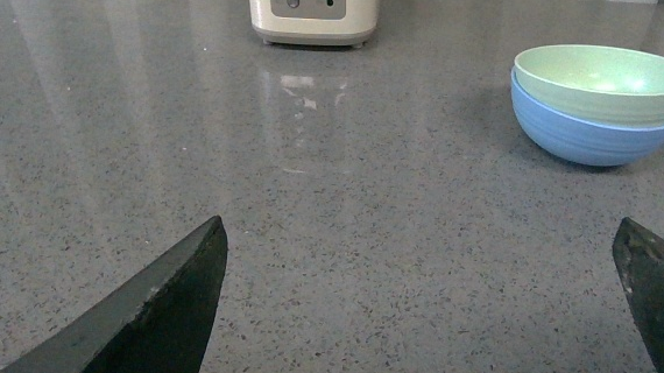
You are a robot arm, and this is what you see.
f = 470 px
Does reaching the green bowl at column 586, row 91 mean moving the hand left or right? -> right
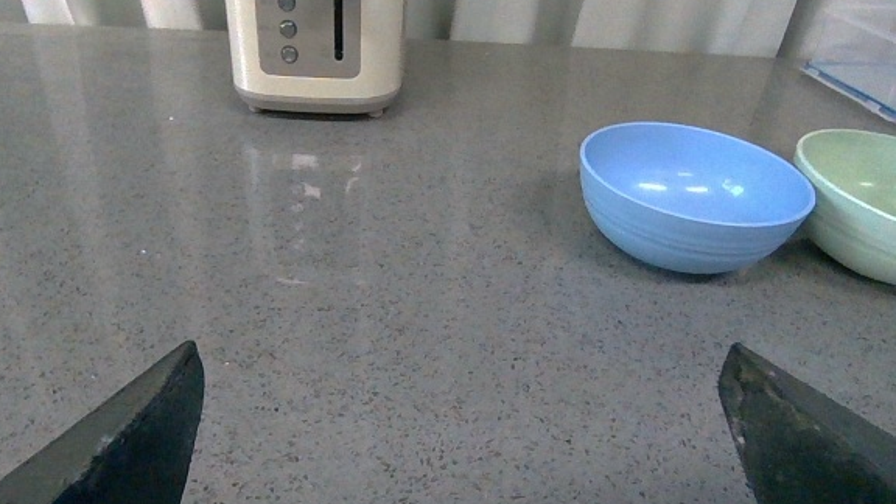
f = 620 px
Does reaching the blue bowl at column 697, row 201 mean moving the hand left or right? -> right
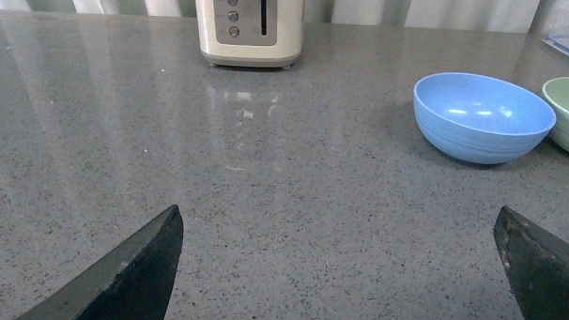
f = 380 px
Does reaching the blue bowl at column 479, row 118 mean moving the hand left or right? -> right
